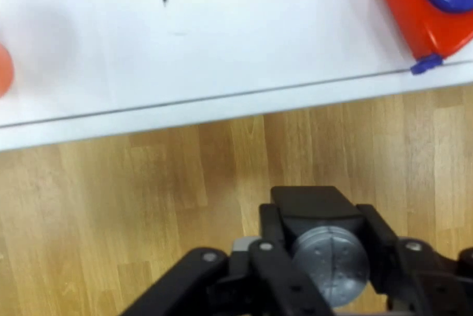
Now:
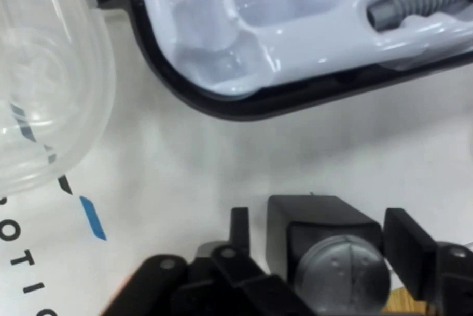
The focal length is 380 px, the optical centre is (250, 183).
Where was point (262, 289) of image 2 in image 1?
on the gripper
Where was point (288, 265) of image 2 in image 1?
moved
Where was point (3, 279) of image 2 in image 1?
out of view
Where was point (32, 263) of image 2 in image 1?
out of view
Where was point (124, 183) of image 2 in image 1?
out of view
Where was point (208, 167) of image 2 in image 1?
out of view
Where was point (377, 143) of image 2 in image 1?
out of view
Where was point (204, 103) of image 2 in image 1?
out of view
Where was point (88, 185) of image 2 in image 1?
out of view
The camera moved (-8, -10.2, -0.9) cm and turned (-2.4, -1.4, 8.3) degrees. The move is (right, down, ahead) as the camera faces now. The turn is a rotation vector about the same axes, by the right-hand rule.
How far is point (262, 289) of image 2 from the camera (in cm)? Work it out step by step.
In image 1: it moves with the camera, so can't triangulate
Depth by eye ≈ 9.7 cm
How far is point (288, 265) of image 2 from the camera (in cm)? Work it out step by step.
In image 1: it moved, so can't triangulate
Depth by eye ≈ 13.7 cm
